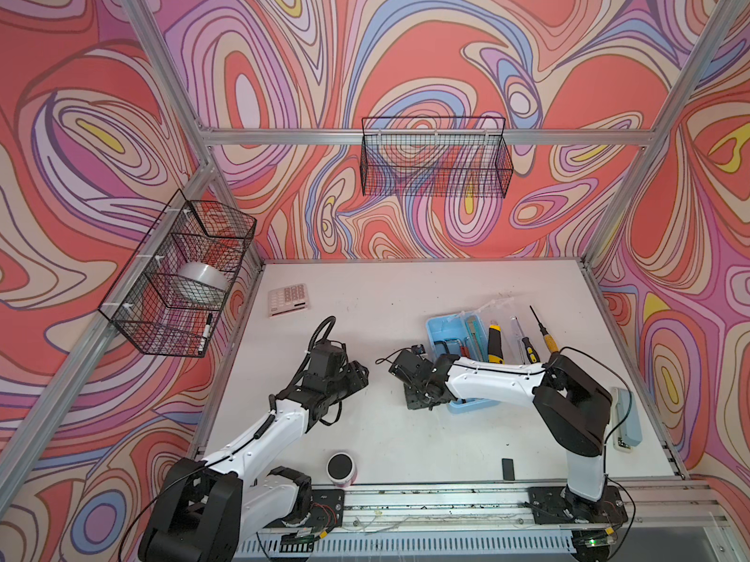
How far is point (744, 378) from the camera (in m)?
0.69
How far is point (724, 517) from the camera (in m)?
0.74
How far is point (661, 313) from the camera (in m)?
0.94
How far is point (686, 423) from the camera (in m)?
0.84
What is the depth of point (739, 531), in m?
0.71
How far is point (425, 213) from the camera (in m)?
1.15
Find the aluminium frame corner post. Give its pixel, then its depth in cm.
(622, 207), 108.9 cm
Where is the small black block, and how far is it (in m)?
(508, 470), 0.795 m
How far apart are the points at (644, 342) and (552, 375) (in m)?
0.64
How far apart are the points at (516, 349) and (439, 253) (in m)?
0.51
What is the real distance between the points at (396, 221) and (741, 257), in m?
0.87
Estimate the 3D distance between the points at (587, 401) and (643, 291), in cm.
64.5
